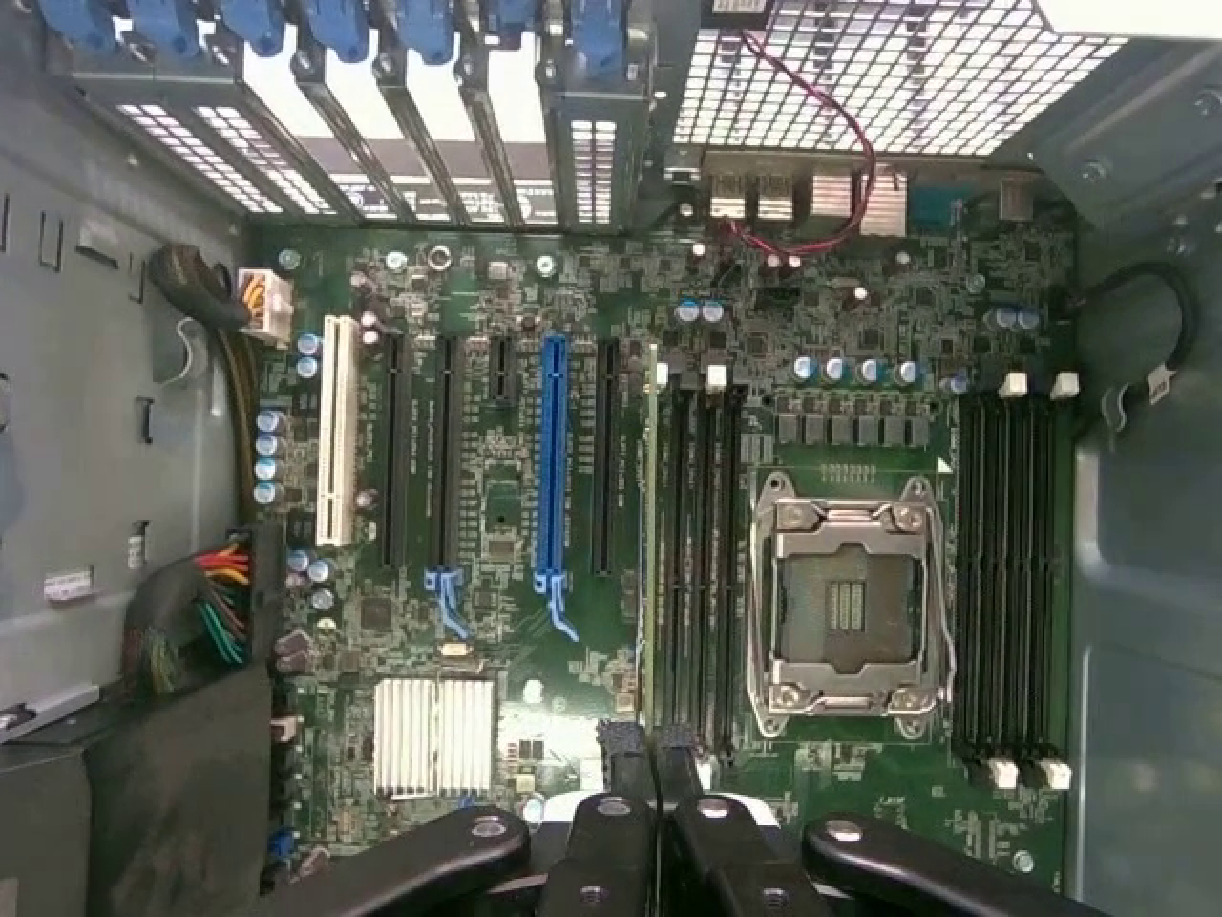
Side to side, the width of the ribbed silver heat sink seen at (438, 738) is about 0.045 meters.
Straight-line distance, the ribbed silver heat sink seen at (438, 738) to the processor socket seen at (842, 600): 0.165 meters.
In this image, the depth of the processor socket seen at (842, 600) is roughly 0.296 meters.
